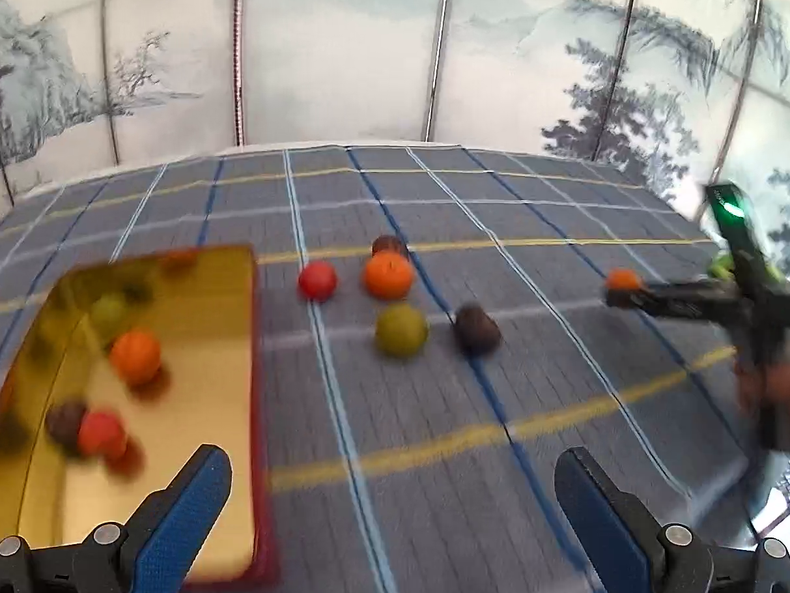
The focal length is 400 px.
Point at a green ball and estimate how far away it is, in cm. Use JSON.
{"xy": [401, 331], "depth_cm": 26.9}
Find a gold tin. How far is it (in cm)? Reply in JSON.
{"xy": [221, 386], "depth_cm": 25.2}
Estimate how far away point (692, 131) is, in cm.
87.8
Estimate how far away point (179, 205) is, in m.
0.442
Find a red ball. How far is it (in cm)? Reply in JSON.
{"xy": [319, 282], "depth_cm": 31.0}
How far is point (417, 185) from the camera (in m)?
0.524
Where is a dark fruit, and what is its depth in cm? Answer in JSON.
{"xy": [65, 422], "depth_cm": 18.4}
